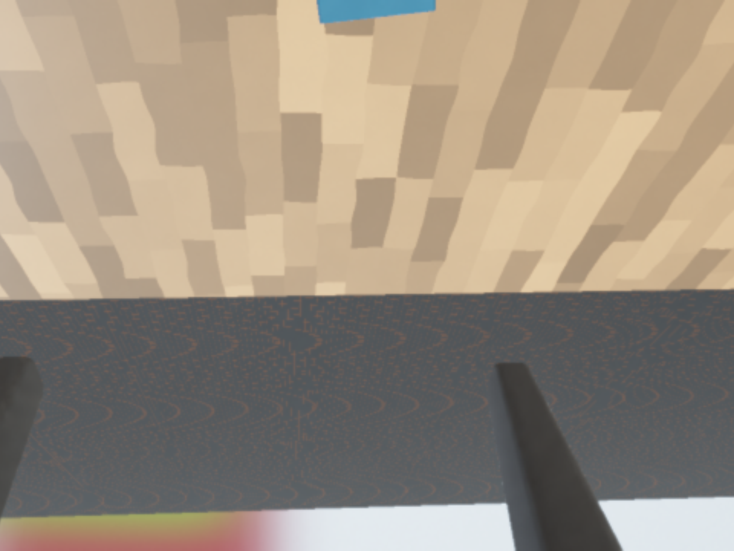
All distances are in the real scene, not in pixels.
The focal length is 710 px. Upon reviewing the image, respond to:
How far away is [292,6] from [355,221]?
6.20 inches

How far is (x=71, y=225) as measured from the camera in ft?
1.344

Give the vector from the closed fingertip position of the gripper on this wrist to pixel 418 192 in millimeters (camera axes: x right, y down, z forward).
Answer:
(46, -64, 291)

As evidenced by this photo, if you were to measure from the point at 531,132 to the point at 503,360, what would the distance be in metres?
2.347

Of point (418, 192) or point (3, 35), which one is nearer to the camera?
point (3, 35)

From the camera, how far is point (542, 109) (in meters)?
0.356

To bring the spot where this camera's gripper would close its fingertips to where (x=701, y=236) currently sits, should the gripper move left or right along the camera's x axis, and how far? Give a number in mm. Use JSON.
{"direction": "right", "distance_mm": 230}

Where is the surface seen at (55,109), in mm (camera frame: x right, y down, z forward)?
(-148, -79, 330)

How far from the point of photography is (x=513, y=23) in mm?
309

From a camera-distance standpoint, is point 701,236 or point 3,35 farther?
point 701,236

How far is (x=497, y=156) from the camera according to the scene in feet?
1.262

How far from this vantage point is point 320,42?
30.9cm

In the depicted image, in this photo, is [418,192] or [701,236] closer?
[418,192]

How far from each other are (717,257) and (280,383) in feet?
7.632

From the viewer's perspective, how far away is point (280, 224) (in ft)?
1.389

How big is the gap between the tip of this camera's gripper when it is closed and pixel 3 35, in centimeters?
25.2

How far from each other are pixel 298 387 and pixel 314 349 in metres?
0.353

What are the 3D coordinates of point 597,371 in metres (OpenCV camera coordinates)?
(0.882, 0.368, 2.790)

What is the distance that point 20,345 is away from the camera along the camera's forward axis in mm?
2295

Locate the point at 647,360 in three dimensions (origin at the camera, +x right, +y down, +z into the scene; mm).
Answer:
(1047, 318, 2728)

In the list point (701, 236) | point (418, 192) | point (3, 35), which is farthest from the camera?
point (701, 236)

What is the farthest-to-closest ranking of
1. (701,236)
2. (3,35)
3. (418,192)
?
1. (701,236)
2. (418,192)
3. (3,35)

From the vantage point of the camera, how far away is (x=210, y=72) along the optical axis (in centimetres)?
31.8

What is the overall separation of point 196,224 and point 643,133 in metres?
0.251

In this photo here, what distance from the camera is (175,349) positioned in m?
2.398

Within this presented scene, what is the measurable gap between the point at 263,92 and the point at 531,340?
228.8 cm
